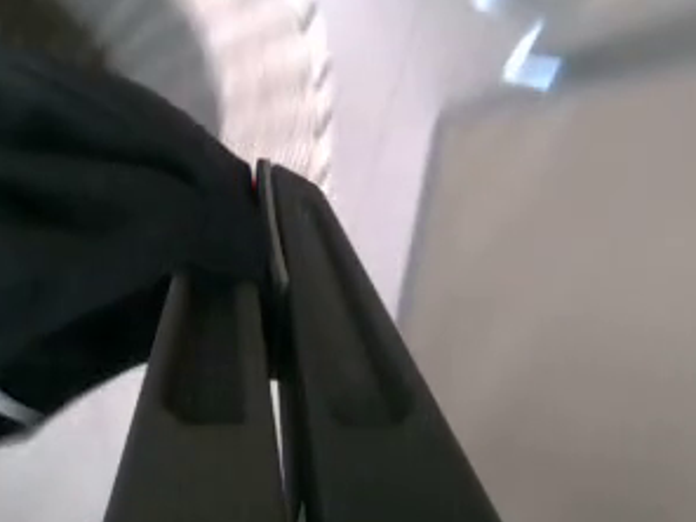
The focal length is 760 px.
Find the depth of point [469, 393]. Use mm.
1125 millimetres, roughly.
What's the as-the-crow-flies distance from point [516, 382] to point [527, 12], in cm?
Best guess: 78.7 centimetres.
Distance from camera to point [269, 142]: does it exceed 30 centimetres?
Yes.
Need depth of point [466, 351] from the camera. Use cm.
It's roughly 115.3 centimetres from the lens.
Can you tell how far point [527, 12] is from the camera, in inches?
It's roughly 60.4 inches from the lens.
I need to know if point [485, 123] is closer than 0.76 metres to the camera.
No.
